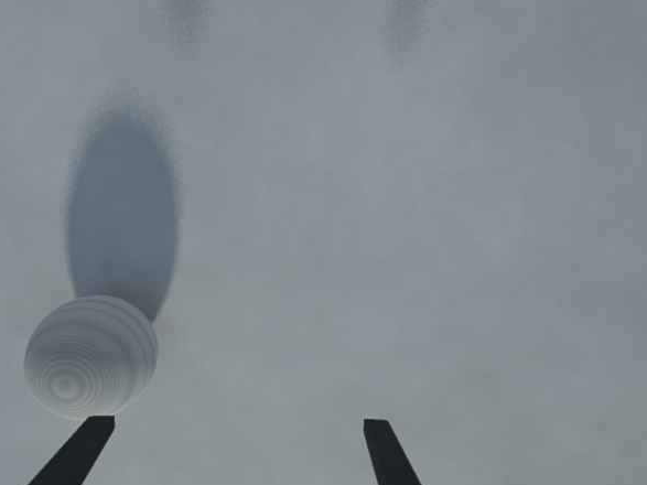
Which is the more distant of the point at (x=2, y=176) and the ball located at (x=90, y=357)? the point at (x=2, y=176)
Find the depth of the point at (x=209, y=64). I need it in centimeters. 14.6 centimeters
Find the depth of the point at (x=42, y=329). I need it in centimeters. 12.4 centimeters
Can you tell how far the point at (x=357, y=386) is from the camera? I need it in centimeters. 17.6 centimeters
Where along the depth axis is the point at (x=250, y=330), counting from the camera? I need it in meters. 0.166 meters
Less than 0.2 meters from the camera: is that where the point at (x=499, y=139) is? yep
